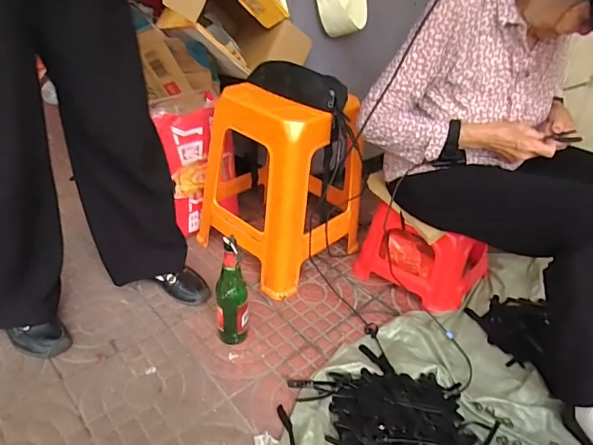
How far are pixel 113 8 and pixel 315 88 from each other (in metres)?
0.45

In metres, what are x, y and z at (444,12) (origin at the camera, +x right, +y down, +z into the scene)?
(0.266, -0.378, 0.791)

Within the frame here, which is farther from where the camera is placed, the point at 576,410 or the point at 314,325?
the point at 314,325

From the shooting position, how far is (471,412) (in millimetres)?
891

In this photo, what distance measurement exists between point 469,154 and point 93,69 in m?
0.77

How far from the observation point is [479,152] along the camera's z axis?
3.015 ft

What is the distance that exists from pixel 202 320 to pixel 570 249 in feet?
2.55

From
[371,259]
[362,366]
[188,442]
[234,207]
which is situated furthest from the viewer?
[234,207]

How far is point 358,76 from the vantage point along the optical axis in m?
1.44

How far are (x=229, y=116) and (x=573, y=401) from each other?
930 millimetres

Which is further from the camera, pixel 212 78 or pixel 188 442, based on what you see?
pixel 212 78

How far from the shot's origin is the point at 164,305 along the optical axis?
107.5 centimetres

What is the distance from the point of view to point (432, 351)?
0.99m

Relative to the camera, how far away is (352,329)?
1.07 m

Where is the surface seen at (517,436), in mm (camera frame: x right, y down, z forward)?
(431, 419, 863)

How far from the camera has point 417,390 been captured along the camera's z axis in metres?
0.90

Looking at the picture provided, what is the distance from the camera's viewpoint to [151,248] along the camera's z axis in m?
1.03

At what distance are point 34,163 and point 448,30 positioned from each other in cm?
79.6

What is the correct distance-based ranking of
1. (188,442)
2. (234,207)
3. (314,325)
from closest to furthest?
(188,442), (314,325), (234,207)

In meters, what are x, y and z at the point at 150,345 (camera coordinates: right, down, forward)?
(-0.334, 0.280, 0.978)

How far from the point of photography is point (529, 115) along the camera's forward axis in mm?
899

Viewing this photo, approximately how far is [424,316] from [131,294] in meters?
0.73

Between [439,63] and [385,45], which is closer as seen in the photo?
[439,63]
